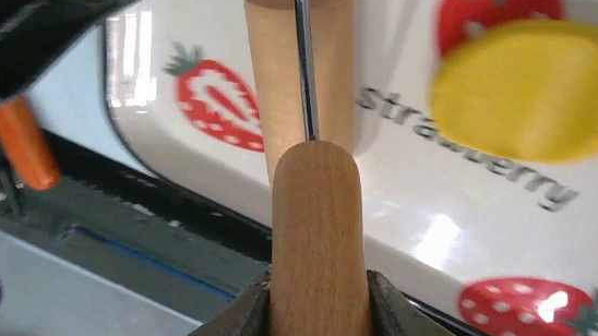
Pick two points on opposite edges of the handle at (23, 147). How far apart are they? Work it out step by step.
Physical size ≈ 2.7 cm
Opposite edges: (7, 156), (44, 137)
Apparent size = √((44 - 7)² + (156 - 137)²) = 42 px
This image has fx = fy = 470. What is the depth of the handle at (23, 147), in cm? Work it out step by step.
Depth = focal length · physical size / apparent size = 470 · 2.7 / 42 = 30.2 cm
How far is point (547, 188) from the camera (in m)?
0.216
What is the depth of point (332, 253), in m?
0.122
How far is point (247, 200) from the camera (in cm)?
28.3
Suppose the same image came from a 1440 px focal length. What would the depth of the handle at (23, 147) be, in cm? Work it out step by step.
Depth = focal length · physical size / apparent size = 1440 · 2.7 / 42 = 92.6 cm
